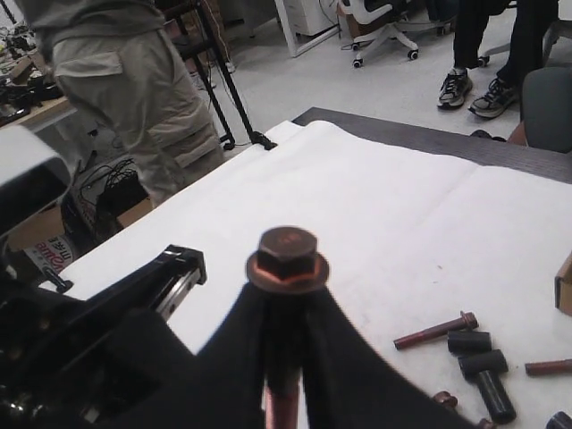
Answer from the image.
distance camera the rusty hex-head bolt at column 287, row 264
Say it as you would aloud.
ten centimetres
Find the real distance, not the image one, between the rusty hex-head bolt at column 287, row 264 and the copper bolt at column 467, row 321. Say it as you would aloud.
thirty-four centimetres
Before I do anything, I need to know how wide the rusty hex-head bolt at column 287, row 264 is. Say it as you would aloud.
two centimetres
